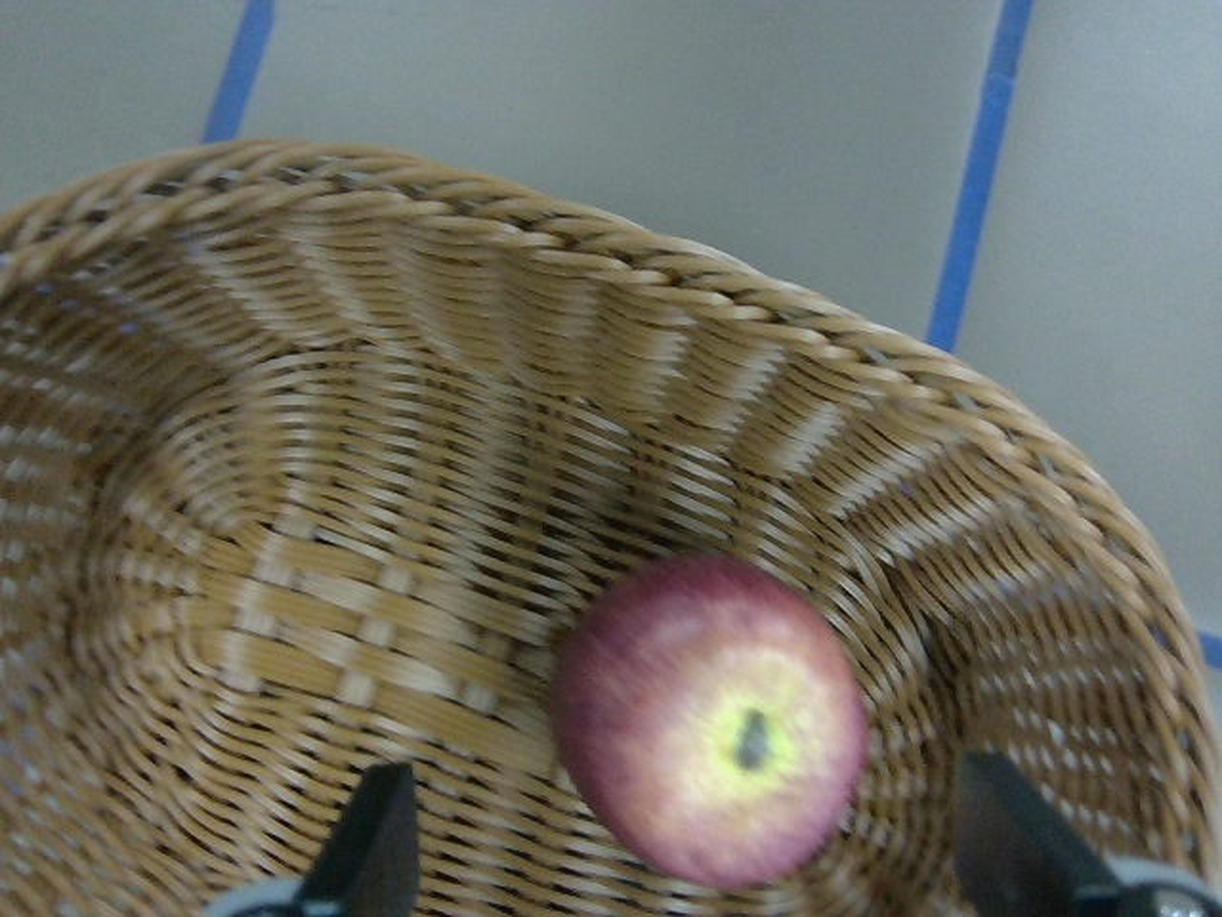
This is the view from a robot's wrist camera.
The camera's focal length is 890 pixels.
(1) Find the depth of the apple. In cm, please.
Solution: Roughly 20.6 cm from the viewpoint.
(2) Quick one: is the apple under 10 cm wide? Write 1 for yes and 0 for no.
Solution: 1
